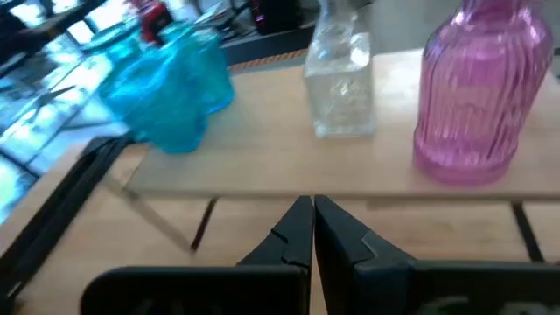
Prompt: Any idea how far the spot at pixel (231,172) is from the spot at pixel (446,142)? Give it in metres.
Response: 0.181 m

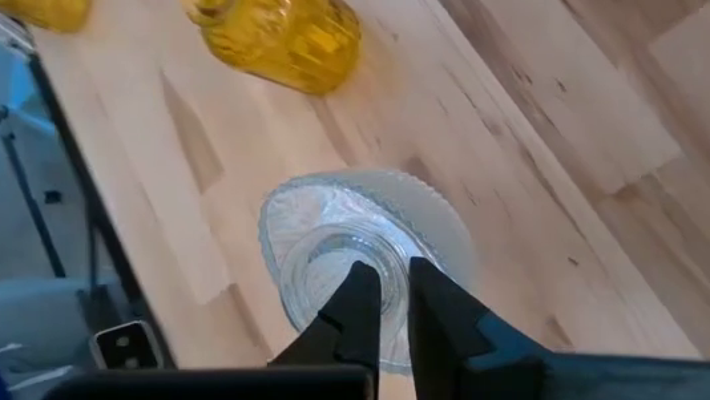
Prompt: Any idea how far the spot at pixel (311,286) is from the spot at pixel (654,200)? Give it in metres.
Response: 0.174 m

